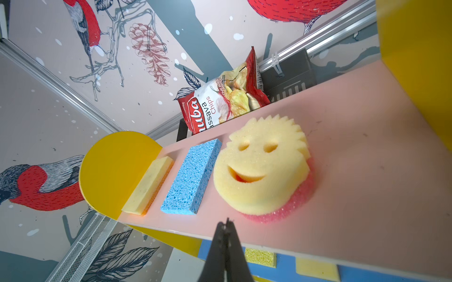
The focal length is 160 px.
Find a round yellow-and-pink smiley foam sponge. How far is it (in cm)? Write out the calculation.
Position in the image: (261, 168)
Opposite edges: (224, 200), (306, 140)
Apparent size = √((306 - 224)² + (200 - 140)²) = 102 px
True size ≈ 8.8 cm
Distance = focal length · true size / apparent size = 160 · 8.8 / 102 = 13.8 cm
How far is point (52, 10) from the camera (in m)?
0.45
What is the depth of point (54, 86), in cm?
61.3
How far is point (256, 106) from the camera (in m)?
0.32
